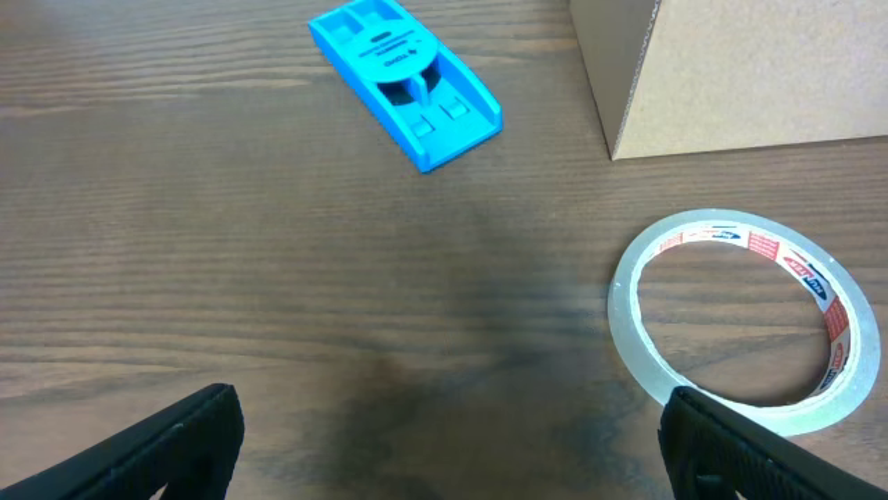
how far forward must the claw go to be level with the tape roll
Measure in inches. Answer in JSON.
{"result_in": 4.2}
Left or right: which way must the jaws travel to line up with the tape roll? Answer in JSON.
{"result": "right"}
